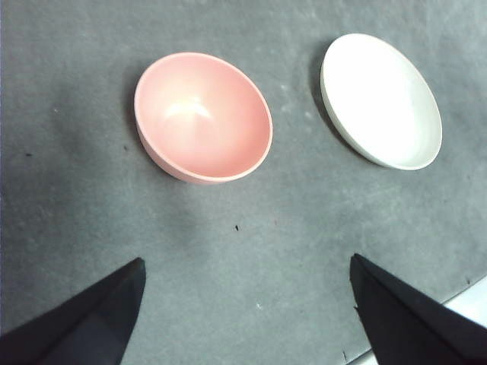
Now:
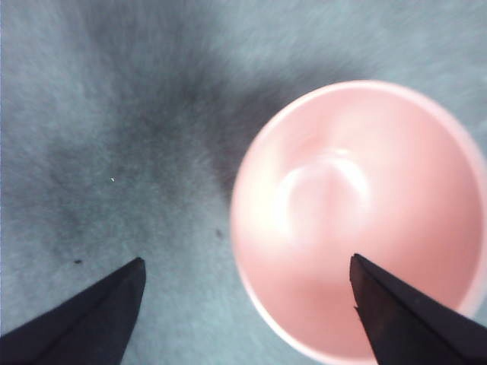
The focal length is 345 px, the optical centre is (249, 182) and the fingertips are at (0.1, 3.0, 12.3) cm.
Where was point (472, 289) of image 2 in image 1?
[263, 155]
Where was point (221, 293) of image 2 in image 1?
[127, 183]
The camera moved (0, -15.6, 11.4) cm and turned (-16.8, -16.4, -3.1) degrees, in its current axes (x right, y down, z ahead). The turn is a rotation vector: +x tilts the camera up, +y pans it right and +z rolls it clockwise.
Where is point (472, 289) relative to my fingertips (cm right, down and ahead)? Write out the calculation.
Match in image 1: (263, 155)
Lens distortion: small
Corrected for the turn = (263, 155) rotated by (16.8, 16.4, 3.1) degrees = (376, 46)
Disparity in y = 46 - 289 = -243 px
Pixels from centre = 46 - 182 = -136 px
Depth = (focal length × move down - pixels from centre × move ahead) / disparity = (345 × (-15.6) - (-136) × 11.4) / (-243) = (-5382 - (-1550.4)) / (-243) = -3831.6 / (-243) = 15.8 cm
Right of the camera = (x - centre x) × depth / focal length = (472 - 249) × 15.8 / 345 = 10.2 cm
Down from the camera = (y - centre y) × depth / focal length = (289 - 182) × 15.8 / 345 = 4.9 cm
Offset = (right, down, depth) - fingertips = (10.2, 4.9, 15.8) - (0.1, 3.0, 12.3) = (10.1, 1.9, 3.5) cm
Is that point where the fingertips would close? no
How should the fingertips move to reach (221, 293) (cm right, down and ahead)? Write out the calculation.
Match in image 1: (127, 183)
Lens distortion: small
Corrected for the turn = (127, 183) rotated by (16.8, 16.4, 3.1) degrees = (231, 77)
Disparity in y = 77 - 293 = -216 px
Pixels from centre = 77 - 182 = -105 px
Depth = (focal length × move down - pixels from centre × move ahead) / disparity = (345 × (-15.6) - (-105) × 11.4) / (-216) = (-5382 - (-1197)) / (-216) = -4185 / (-216) = 19.4 cm
Right of the camera = (x - centre x) × depth / focal length = (221 - 249) × 19.4 / 345 = -1.6 cm
Down from the camera = (y - centre y) × depth / focal length = (293 - 182) × 19.4 / 345 = 6.2 cm
Offset = (right, down, depth) - fingertips = (-1.6, 6.2, 19.4) - (0.1, 3.0, 12.3) = (-1.7, 3.2, 7.1) cm
Is that point where the fingertips would close? no
